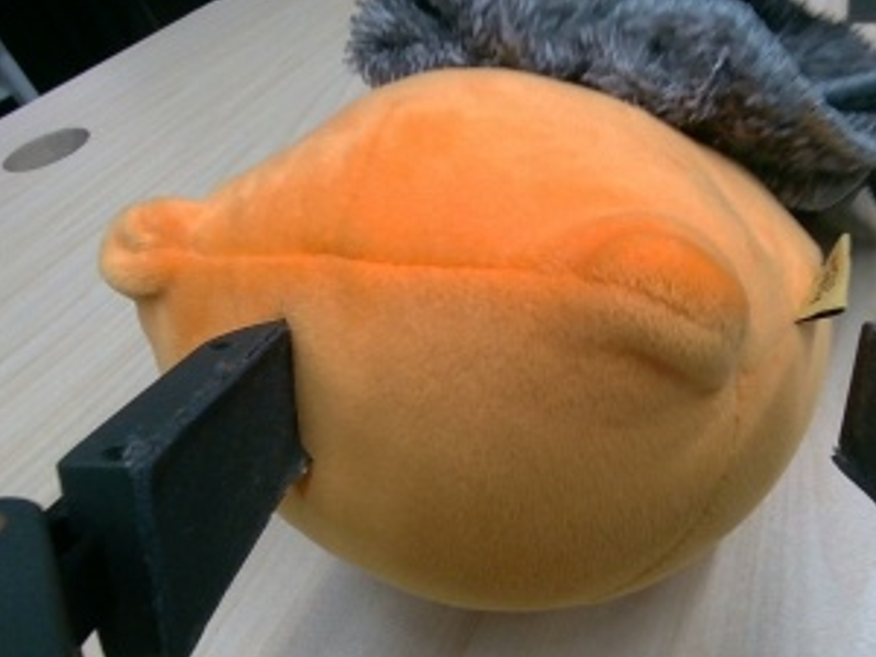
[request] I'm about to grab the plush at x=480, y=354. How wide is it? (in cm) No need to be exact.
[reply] 9 centimeters
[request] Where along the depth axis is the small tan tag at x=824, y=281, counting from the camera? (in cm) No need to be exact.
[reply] 10 centimeters
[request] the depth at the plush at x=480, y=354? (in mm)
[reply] 79 millimeters
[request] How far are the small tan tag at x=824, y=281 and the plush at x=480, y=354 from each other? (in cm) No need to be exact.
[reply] 6 centimeters
